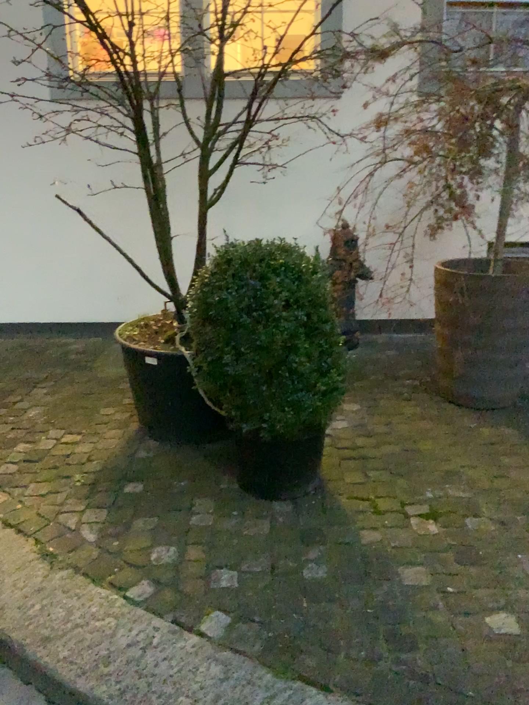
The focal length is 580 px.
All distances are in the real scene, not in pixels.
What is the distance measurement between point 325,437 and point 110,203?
2.54m

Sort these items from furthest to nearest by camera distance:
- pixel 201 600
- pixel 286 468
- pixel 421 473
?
pixel 421 473, pixel 286 468, pixel 201 600

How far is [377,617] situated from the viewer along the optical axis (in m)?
1.73

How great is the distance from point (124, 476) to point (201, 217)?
115 centimetres

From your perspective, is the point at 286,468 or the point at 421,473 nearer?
the point at 286,468

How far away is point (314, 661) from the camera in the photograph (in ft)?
5.18

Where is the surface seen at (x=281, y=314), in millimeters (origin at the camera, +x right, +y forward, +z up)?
(61, 2029, 107)

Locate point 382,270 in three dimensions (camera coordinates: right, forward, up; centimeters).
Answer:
(59, 286, 37)

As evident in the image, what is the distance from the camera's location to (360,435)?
9.51ft

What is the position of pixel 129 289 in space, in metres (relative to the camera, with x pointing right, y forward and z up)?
(-1.04, 4.52, 0.43)

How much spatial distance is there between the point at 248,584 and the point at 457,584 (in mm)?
668

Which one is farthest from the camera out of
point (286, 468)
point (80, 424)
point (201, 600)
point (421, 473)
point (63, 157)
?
point (63, 157)

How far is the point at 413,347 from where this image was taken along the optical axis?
3.83m

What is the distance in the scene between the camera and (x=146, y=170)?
2.29 metres

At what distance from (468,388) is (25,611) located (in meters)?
2.37

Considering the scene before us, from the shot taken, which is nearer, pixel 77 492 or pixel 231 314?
pixel 231 314

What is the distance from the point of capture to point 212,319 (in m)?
2.11

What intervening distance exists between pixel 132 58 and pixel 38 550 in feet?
5.67

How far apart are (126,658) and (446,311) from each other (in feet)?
6.90

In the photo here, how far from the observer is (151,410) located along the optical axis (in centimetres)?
277

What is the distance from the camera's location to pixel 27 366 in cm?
386

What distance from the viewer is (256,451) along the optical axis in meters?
2.28

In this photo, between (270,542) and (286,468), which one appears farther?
(286,468)
